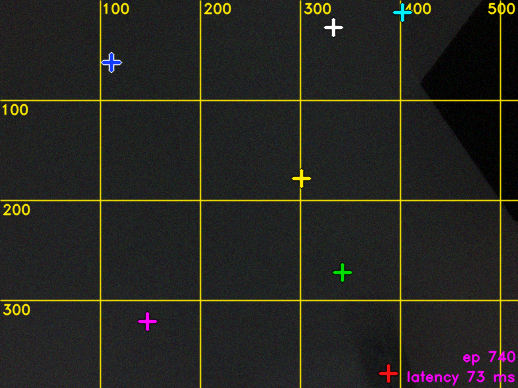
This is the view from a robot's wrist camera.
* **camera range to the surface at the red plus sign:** 9.5 in.
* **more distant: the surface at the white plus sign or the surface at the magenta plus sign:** The surface at the white plus sign.
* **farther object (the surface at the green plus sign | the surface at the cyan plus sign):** The surface at the cyan plus sign.
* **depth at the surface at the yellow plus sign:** 10.6 in.
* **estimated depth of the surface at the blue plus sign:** 10.8 in.
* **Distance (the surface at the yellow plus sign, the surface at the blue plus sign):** 3.6 in.
